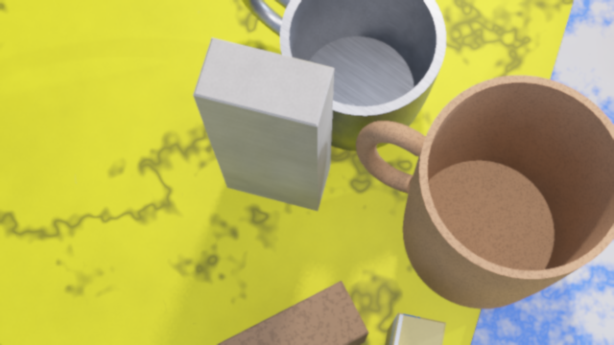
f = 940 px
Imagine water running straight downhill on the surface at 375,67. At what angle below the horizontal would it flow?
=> 0°.
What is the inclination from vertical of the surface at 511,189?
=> 90°.
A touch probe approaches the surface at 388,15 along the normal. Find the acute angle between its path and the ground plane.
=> 4°.
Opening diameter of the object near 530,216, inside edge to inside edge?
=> 82 millimeters.
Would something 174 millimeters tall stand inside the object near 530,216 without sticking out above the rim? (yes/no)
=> No.
